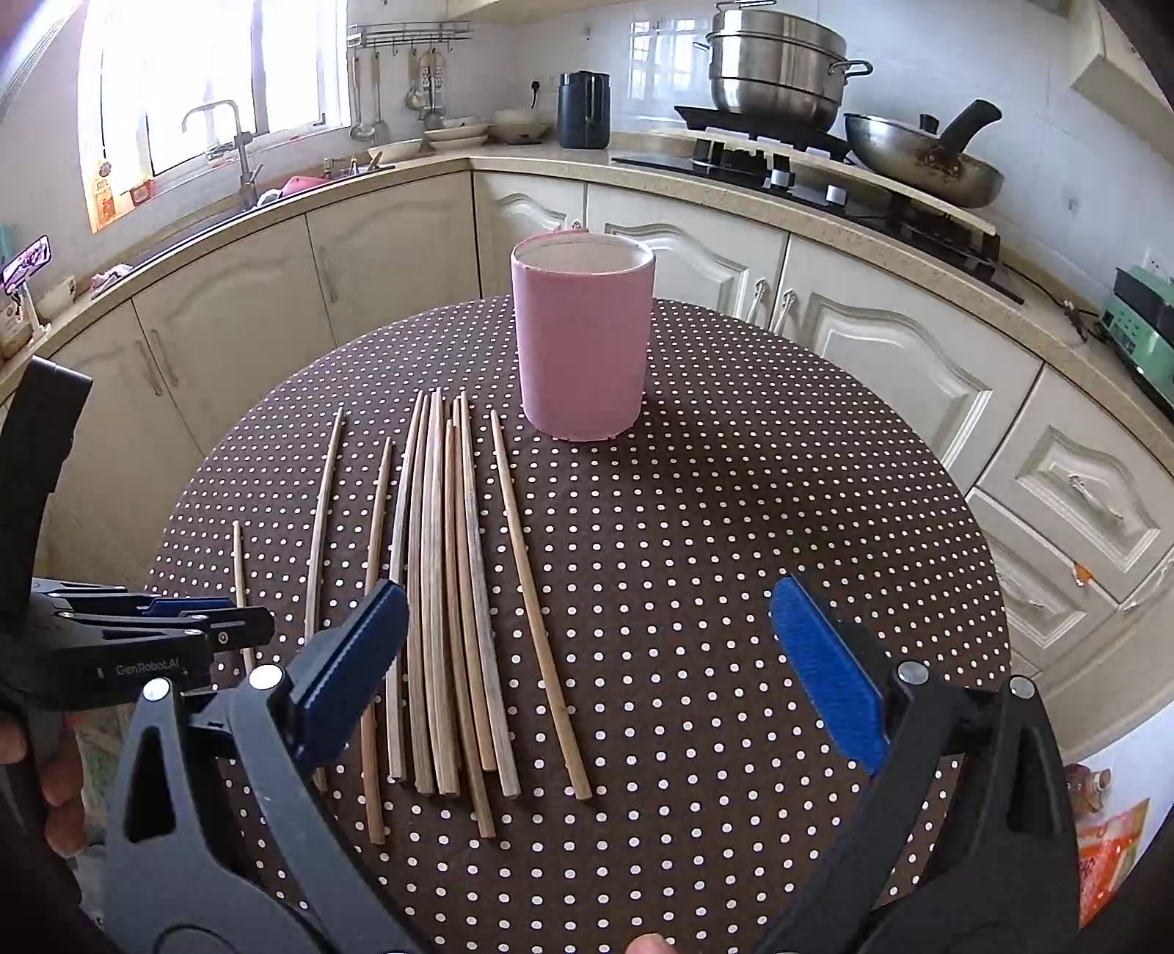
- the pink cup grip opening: 7.8 centimeters.
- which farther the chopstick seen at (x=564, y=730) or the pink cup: The pink cup.
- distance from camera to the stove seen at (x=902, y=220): 57.3 centimeters.
